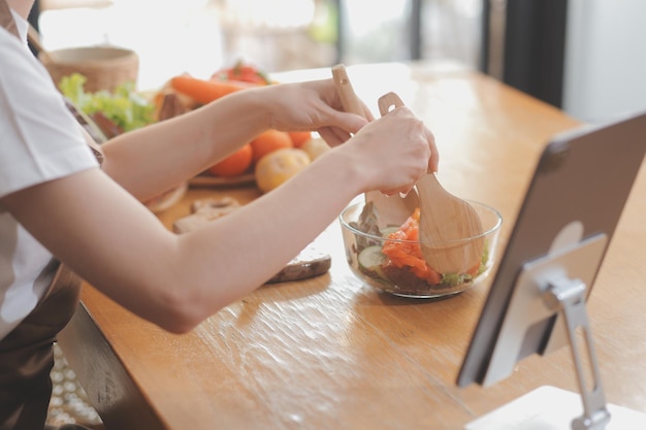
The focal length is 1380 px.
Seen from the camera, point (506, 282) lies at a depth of 134 cm.
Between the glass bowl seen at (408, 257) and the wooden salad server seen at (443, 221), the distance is 6 cm.
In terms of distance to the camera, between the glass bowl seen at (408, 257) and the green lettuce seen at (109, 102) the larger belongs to the green lettuce.
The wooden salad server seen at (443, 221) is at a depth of 162 cm.
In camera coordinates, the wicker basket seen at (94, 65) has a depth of 228 cm.
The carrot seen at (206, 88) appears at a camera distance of 209 cm.
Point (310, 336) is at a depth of 158 cm.
